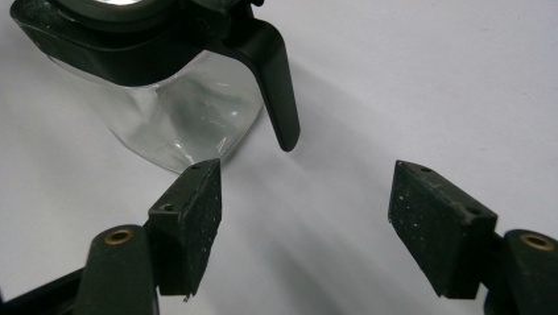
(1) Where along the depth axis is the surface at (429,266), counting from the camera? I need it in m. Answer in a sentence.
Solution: That's 0.076m.
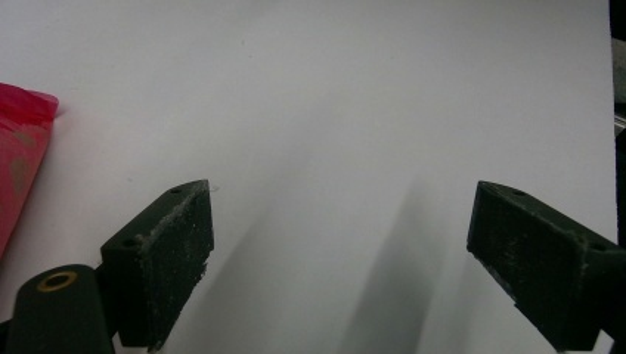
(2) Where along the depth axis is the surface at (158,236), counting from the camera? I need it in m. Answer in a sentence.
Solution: That's 0.063m.
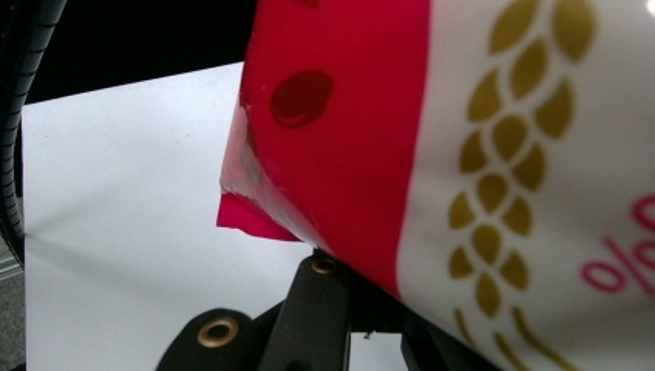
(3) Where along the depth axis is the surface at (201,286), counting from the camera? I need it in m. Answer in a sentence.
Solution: That's 0.187m.
